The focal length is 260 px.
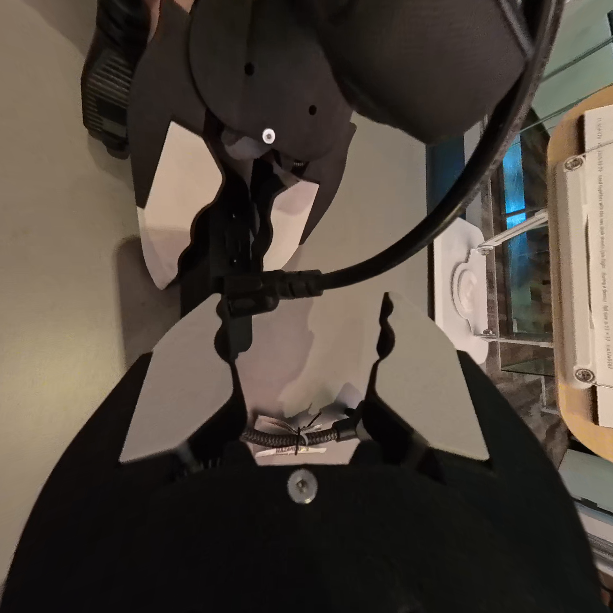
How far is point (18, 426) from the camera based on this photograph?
0.12 metres

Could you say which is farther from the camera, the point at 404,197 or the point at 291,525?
the point at 404,197

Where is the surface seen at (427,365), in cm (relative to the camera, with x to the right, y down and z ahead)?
(3.9, 1.9, 8.3)

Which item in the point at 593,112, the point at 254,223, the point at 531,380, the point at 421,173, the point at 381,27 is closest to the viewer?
the point at 381,27

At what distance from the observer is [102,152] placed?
15.0 centimetres

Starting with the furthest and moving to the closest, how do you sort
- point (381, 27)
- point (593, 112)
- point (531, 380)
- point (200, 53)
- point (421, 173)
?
point (531, 380) > point (421, 173) > point (593, 112) > point (200, 53) > point (381, 27)

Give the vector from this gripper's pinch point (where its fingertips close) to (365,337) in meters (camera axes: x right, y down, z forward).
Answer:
(0.063, 0.038, 0.124)

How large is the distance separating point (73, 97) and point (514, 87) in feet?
0.68

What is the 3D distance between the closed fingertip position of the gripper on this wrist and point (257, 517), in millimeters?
109

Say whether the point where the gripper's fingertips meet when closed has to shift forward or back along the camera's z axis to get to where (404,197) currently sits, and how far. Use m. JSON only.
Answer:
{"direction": "forward", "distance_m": 0.178}

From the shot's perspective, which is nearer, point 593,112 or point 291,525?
point 291,525

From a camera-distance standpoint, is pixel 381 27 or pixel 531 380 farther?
pixel 531 380

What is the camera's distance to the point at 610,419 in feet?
0.71

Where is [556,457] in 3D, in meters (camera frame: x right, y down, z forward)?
(3.036, 1.840, 3.130)

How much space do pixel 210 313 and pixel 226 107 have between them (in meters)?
0.08

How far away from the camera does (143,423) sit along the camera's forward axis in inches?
2.59

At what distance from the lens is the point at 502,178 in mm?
2568

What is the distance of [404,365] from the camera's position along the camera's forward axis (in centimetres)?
8.3

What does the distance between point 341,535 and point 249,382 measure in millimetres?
160

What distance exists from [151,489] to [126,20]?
17.6cm

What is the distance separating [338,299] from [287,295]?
12.3 centimetres

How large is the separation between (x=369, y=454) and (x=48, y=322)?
6.61 inches

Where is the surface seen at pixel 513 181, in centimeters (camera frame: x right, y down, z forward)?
(221.9, -133.6, 275.7)

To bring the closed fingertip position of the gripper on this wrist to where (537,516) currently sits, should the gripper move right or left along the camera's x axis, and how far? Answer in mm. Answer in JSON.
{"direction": "right", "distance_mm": 45}

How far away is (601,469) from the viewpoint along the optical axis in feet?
10.06

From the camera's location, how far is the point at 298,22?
0.310ft

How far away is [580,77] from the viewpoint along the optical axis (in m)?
2.64
